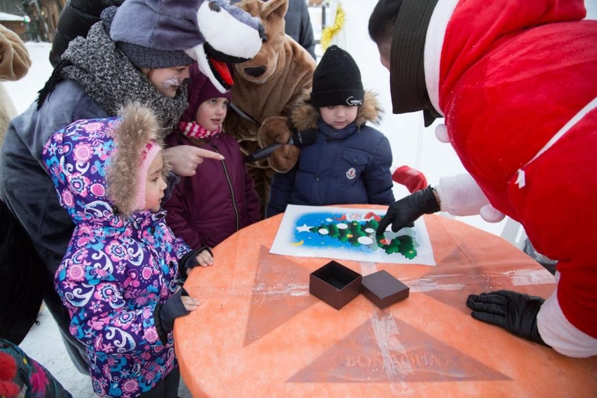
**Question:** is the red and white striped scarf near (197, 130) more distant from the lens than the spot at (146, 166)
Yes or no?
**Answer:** yes

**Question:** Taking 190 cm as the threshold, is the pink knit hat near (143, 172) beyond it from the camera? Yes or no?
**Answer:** no

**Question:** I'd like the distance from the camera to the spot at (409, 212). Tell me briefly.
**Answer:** About 128.1 cm from the camera.

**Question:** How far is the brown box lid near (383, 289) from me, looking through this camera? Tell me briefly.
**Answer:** About 98.1 cm.

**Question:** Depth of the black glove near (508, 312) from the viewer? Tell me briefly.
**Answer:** That's 91.7 cm.

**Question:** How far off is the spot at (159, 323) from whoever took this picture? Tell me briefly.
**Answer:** About 97.8 cm from the camera.

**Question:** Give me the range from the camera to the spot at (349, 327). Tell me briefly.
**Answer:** It's 91.5 cm away.

